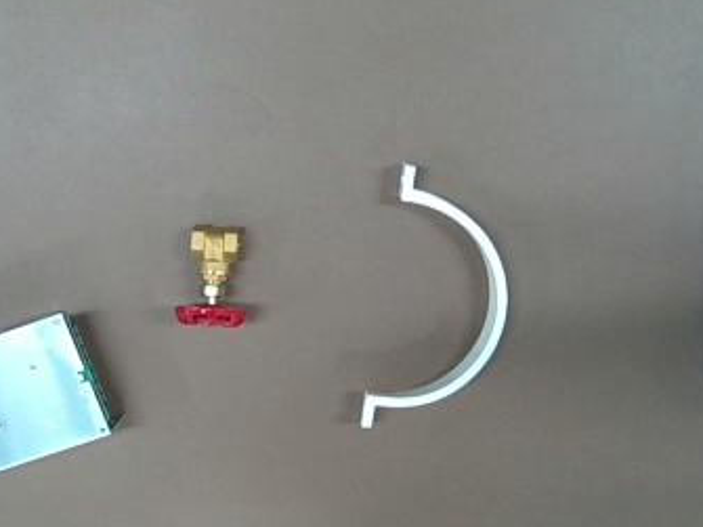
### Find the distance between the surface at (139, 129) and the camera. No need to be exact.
approximately 59 cm

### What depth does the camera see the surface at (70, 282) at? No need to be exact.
approximately 61 cm

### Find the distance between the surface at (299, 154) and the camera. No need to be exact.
approximately 60 cm

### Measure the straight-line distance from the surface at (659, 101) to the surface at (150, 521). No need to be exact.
approximately 50 cm

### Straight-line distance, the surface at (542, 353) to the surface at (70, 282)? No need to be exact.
approximately 37 cm

